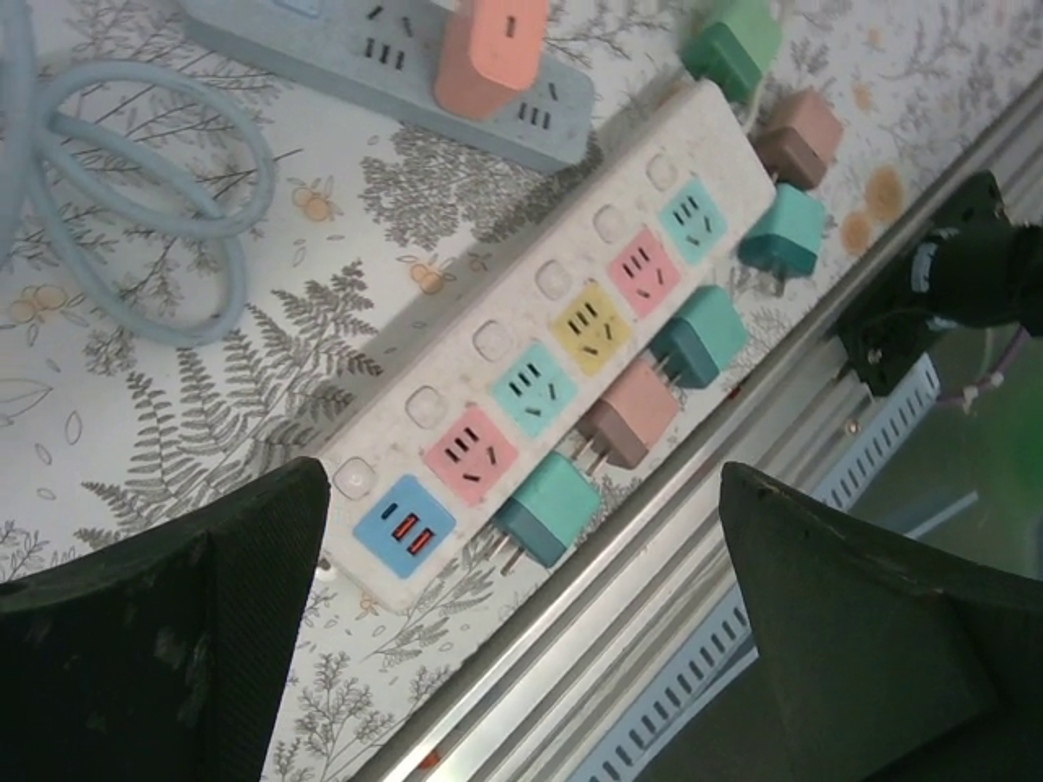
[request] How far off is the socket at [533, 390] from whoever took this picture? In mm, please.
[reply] Around 296 mm
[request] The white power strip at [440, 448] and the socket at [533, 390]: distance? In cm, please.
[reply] Around 5.2 cm
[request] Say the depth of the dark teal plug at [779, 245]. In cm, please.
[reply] Around 36.7 cm
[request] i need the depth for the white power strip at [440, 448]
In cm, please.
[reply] Around 27.8 cm
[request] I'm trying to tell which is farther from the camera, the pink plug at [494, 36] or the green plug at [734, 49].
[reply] The green plug
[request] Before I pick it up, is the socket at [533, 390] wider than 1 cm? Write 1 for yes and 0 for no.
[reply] 1
